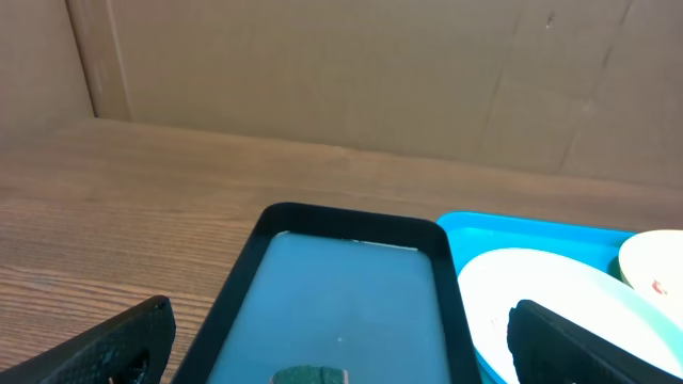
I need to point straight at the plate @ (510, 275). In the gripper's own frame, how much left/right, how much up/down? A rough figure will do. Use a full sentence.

To line the gripper up with the plate @ (510, 275) in its own frame, it should move 17 cm right and 15 cm down.

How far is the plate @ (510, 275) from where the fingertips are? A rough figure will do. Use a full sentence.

The straight-line distance between the gripper tips and the plate @ (510, 275) is 30 cm.

